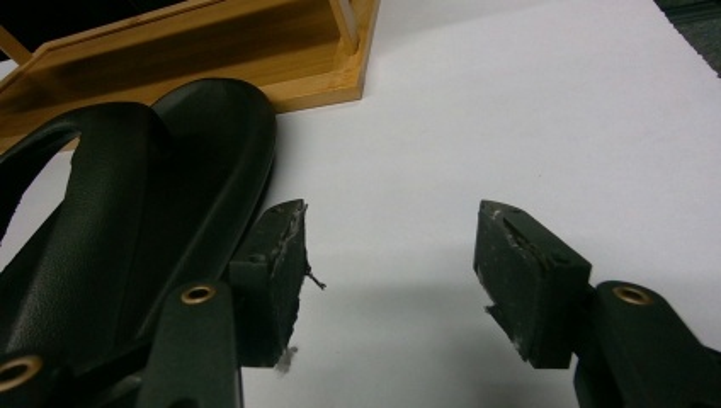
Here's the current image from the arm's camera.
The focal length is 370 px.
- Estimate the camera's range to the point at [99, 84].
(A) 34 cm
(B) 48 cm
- A
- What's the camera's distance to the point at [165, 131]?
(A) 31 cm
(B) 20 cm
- B
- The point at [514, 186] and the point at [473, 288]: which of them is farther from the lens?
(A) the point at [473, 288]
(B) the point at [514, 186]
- B
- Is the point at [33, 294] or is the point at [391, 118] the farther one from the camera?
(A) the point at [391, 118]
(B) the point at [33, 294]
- A
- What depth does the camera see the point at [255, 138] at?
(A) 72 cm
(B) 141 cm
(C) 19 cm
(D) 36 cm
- C
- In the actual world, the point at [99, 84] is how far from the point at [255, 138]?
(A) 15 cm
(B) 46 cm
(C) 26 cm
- C
